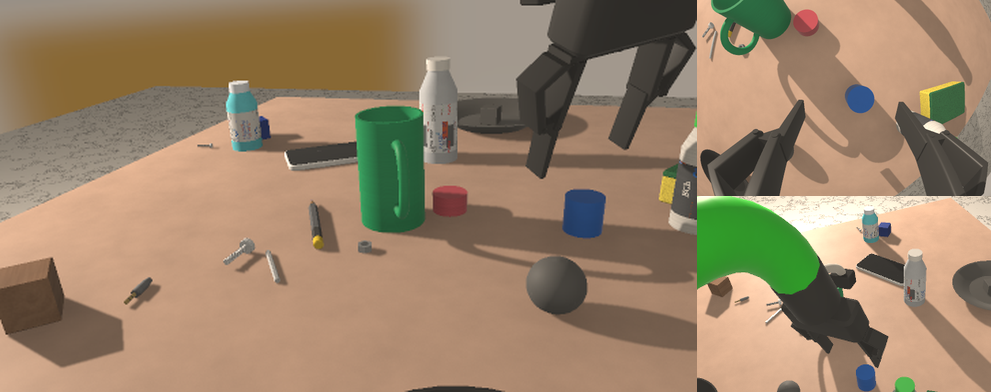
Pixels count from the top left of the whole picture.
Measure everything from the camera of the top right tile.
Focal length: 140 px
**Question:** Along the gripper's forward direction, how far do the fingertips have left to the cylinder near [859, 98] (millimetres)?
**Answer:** Approx. 43 mm.

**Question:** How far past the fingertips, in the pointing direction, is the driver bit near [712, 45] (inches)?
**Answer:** The driver bit near [712, 45]: 3.2 in.

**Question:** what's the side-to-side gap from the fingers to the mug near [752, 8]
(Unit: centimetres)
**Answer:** Just about 9.8 cm to the left.

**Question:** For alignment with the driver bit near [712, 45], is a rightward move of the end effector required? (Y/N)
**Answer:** N

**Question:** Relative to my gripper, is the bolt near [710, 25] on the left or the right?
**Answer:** The bolt near [710, 25]? left.

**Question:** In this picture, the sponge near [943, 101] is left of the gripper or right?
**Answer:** I'm going with right.

